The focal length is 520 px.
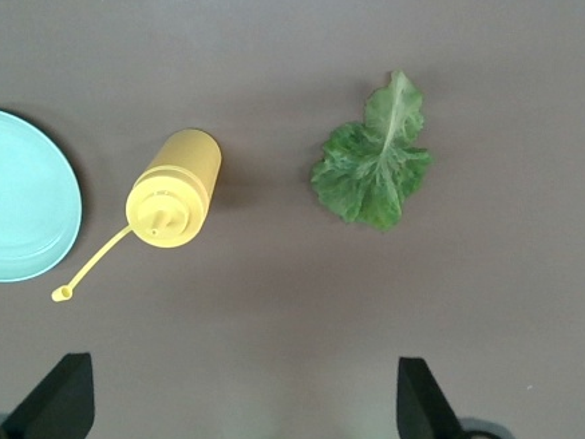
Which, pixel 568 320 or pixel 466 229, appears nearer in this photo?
pixel 466 229

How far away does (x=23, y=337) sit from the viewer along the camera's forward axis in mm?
640

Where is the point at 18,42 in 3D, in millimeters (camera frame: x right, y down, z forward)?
(-279, -180, 506)

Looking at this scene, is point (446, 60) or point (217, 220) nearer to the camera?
point (446, 60)

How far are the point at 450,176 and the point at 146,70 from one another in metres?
0.34

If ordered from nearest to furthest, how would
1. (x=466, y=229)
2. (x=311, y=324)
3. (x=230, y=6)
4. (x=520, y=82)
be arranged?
(x=230, y=6)
(x=520, y=82)
(x=466, y=229)
(x=311, y=324)

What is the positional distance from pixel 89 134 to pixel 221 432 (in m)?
0.42

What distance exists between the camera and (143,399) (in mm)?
680

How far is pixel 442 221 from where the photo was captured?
59.3cm

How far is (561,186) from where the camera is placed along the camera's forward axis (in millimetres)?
580

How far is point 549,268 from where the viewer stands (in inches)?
24.38

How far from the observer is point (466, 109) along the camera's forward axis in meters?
0.54

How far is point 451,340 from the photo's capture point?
25.78 inches

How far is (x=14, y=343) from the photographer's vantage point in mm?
642

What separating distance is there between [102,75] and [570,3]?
1.574ft

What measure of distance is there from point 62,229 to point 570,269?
1.932ft

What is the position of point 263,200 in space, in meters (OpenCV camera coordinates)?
(-0.033, -0.023, 0.578)

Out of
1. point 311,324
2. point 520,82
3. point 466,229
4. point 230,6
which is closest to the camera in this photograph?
point 230,6

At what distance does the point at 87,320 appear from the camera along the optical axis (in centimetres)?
63.2

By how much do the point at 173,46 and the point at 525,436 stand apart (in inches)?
26.31

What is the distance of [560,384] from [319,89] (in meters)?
0.49

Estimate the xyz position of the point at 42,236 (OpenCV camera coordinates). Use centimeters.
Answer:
(-28.2, 1.8, 57.9)

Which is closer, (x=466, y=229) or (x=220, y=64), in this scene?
(x=220, y=64)
